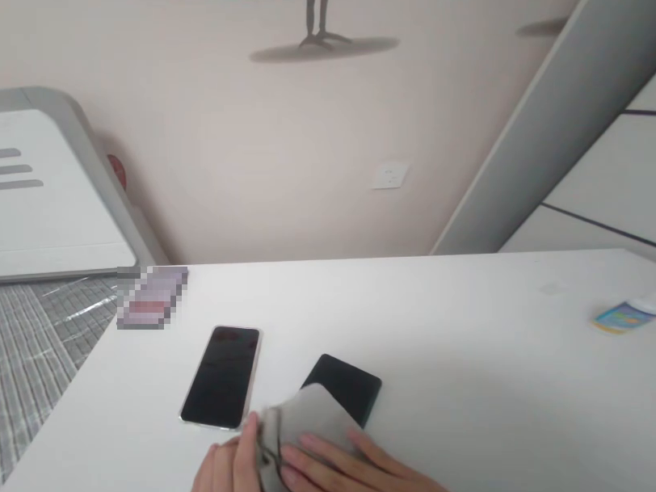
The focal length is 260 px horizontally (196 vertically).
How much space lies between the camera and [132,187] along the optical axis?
610 mm

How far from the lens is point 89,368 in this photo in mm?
263

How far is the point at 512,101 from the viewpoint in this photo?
3.309ft

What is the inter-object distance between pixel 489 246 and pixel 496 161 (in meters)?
0.32

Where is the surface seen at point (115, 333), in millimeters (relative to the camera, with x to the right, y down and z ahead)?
(-323, 180, 318)

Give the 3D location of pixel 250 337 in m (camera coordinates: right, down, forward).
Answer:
(-0.108, 0.172, 0.342)

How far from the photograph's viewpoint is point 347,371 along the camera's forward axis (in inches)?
12.65

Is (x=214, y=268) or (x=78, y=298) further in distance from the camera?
(x=78, y=298)

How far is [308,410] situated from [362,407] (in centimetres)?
5.7

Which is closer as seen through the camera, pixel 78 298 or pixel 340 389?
pixel 340 389

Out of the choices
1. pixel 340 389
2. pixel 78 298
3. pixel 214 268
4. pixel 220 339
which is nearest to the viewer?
pixel 340 389

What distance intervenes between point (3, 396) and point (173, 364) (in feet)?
1.52

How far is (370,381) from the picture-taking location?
0.31 m

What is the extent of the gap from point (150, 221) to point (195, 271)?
363 mm

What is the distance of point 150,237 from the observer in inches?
26.68

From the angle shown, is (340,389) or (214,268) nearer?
(340,389)

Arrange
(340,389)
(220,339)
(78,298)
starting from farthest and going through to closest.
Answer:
1. (78,298)
2. (220,339)
3. (340,389)

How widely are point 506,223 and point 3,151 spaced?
126.3 centimetres

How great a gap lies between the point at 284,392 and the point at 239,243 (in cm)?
57.3

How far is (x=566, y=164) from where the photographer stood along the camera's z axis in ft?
2.46

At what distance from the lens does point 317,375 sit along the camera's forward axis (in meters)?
0.31

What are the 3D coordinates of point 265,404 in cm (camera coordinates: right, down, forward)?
(-7.2, 24.3, 28.2)

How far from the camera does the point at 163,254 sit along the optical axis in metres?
0.72
